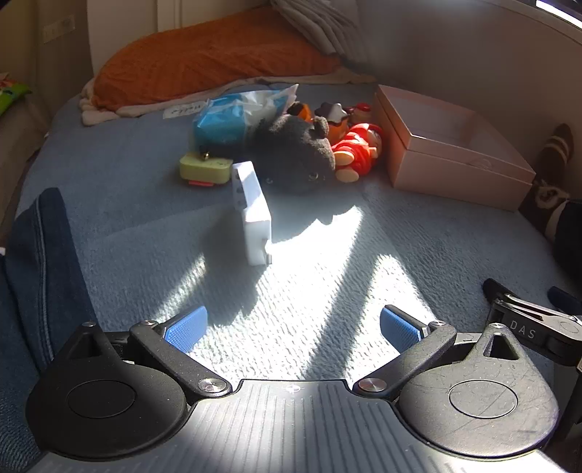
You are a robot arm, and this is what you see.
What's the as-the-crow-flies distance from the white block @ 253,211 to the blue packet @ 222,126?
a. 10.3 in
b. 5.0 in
b.
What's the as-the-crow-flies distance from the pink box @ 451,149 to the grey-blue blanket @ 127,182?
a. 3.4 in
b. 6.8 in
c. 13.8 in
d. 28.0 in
c.
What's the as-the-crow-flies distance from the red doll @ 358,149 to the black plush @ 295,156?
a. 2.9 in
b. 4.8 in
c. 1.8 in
a.
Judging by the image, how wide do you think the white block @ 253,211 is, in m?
0.019 m
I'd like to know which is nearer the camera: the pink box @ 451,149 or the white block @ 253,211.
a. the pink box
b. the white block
b.
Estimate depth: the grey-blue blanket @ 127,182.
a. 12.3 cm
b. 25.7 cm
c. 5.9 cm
b.
